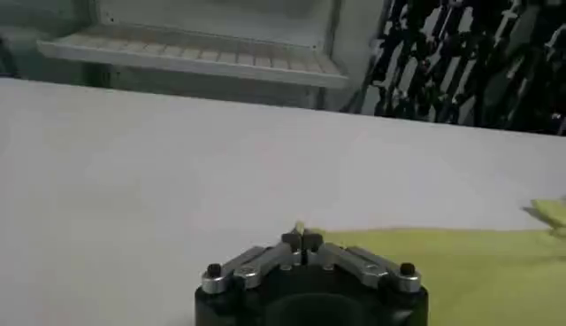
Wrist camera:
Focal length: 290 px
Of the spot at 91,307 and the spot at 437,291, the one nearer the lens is the spot at 91,307.
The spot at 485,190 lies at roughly 37 cm from the camera.
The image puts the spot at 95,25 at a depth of 106 cm.
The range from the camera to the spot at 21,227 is 22 cm.
